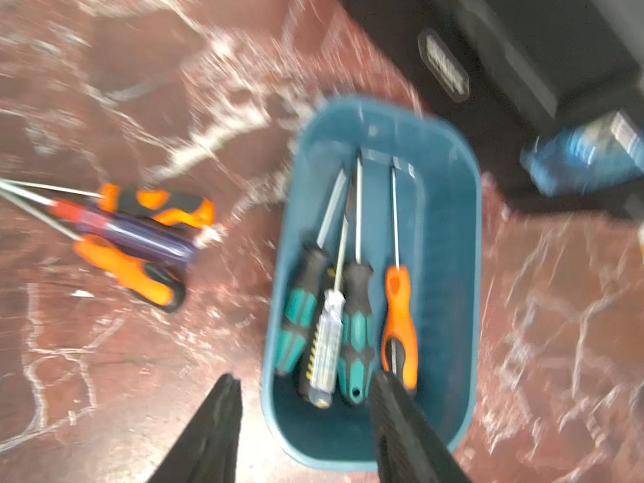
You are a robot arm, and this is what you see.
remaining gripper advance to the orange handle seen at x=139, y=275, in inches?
around 4.8 inches
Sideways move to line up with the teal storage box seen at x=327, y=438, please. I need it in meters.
right: 0.016 meters
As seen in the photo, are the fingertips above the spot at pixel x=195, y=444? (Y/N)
Y
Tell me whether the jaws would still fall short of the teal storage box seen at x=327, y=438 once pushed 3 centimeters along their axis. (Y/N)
Y
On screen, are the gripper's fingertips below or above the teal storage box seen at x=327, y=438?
above
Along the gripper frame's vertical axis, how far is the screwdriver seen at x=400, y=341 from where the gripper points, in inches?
down: 5.3 inches
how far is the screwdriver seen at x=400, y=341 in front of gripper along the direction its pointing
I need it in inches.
around 5.2 inches
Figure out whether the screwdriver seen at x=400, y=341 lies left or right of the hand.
right
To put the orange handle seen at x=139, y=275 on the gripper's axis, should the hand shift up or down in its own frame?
down
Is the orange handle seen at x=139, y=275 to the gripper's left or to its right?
left
